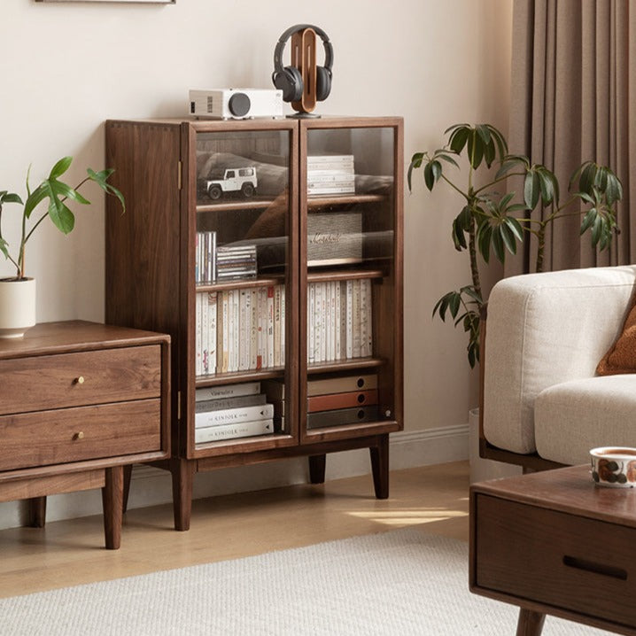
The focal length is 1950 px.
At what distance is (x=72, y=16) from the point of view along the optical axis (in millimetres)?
5423

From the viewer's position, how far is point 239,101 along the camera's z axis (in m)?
5.37

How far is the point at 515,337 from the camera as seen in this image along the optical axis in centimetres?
494

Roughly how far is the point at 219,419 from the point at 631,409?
1.39m

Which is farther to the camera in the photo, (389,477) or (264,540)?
(389,477)

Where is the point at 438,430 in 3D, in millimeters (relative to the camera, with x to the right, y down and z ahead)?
(420, 395, 6821)

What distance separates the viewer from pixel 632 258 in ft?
20.5

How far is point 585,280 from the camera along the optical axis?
5.13 m

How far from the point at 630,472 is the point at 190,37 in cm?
281

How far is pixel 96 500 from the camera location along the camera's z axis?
5690mm

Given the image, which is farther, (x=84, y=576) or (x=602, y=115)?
(x=602, y=115)

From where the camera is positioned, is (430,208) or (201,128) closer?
(201,128)

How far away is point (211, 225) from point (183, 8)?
29.9 inches

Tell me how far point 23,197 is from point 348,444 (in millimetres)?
1264

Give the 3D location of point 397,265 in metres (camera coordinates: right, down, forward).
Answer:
(0.24, -0.16, 5.87)

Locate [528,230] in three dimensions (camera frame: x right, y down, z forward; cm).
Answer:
(70, -29, 649)

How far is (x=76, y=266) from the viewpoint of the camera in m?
5.57

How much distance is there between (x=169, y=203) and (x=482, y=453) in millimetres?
1079

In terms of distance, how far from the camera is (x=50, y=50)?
5384 millimetres

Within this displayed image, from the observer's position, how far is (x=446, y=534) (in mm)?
5376

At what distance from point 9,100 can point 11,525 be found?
3.89ft
